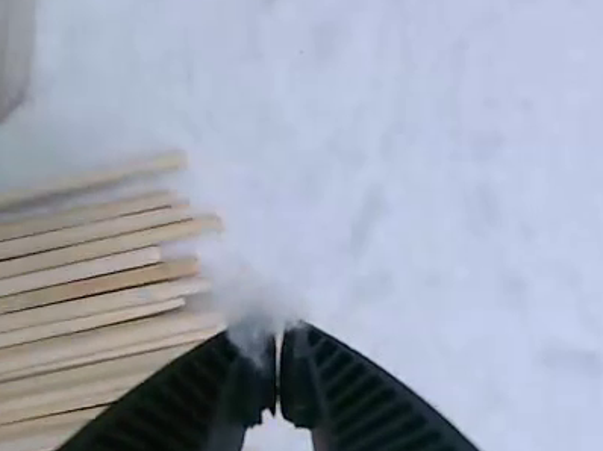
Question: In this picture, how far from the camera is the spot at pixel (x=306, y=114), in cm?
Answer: It's about 21.3 centimeters away.

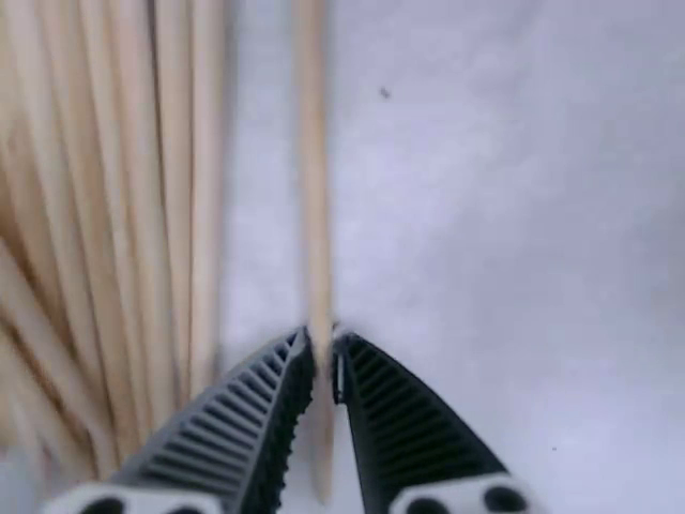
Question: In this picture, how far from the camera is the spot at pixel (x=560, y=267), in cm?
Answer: It's about 12.3 centimeters away.

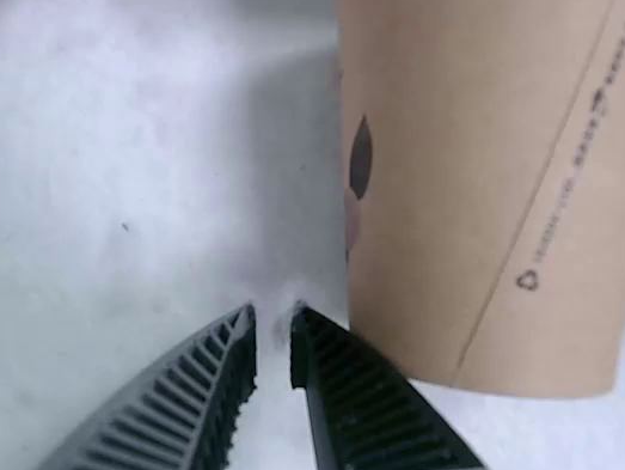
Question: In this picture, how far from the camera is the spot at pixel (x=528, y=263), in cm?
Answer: It's about 8.9 centimeters away.

